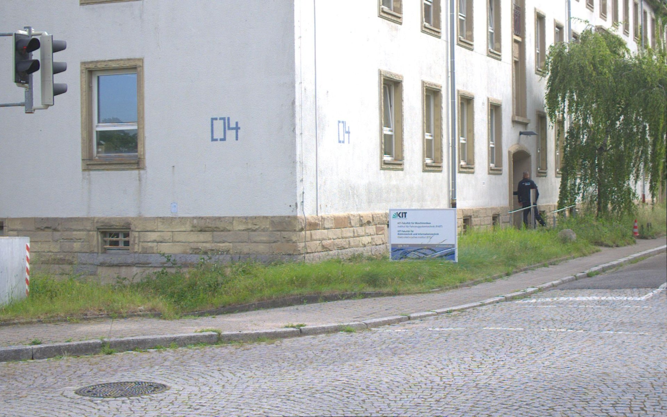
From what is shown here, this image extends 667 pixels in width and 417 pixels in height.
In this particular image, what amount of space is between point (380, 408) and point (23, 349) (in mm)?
5354

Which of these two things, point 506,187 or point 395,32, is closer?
point 395,32

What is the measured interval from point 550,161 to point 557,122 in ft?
4.48

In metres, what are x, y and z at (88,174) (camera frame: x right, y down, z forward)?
(-5.11, -0.63, 25.07)

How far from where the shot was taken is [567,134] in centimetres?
4340

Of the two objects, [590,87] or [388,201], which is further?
[590,87]

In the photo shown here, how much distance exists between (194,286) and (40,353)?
906cm

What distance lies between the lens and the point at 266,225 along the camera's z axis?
76.4ft

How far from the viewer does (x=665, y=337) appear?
12.9m

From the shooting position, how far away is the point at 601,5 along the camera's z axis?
4901 centimetres

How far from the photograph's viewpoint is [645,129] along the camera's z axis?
128 ft

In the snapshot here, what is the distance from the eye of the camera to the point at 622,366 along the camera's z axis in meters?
10.7

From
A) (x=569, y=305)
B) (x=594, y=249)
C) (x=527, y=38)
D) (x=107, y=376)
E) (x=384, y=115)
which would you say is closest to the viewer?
(x=107, y=376)

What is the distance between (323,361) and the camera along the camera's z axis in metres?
11.5

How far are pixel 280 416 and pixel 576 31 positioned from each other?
38.6 m

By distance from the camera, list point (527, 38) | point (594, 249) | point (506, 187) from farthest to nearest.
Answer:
1. point (527, 38)
2. point (506, 187)
3. point (594, 249)

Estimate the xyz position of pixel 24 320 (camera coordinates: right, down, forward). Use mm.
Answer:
(-3646, 1371, 14121)

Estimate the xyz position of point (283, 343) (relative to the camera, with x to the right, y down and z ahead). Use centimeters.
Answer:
(-54, 156, 1351)

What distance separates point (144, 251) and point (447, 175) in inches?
372

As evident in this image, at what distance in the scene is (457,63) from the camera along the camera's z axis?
31546mm

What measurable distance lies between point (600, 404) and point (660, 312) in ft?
23.6

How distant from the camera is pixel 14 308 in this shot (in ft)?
48.0

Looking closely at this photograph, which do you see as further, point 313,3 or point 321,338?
point 313,3
